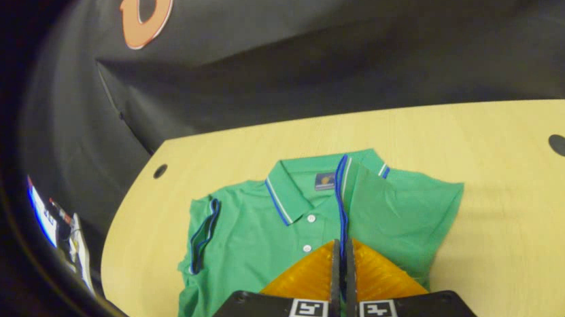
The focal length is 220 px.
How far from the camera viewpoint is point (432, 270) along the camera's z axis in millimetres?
148

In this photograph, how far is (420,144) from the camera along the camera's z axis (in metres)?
0.263

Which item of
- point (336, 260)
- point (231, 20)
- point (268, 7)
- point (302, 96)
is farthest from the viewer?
point (302, 96)

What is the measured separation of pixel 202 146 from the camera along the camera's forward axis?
1.696ft

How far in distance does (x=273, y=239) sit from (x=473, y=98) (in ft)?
1.425

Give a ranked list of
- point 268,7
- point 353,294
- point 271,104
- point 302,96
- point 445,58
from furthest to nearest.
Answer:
point 271,104, point 302,96, point 268,7, point 445,58, point 353,294

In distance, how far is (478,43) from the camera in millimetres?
189

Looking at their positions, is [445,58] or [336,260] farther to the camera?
[445,58]

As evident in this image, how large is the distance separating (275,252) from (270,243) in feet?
0.055

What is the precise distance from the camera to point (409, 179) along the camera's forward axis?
229 mm

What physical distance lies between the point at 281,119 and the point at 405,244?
41.8 centimetres

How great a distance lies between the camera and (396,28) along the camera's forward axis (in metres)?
0.246

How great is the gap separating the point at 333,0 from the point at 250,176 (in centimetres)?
35.0

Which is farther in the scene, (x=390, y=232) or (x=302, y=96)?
(x=302, y=96)

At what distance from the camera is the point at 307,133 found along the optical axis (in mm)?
388

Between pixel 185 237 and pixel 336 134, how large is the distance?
32.6 centimetres

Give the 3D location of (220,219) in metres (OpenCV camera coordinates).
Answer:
(-0.099, 0.103, 0.311)

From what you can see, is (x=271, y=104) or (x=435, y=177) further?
(x=271, y=104)

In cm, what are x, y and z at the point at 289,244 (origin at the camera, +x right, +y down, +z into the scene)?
(0.3, 11.4, 24.0)

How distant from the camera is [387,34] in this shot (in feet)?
0.860

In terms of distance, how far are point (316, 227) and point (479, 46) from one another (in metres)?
0.403

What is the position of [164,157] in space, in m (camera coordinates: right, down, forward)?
(-0.359, 0.003, 0.576)

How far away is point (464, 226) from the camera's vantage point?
6.23 inches
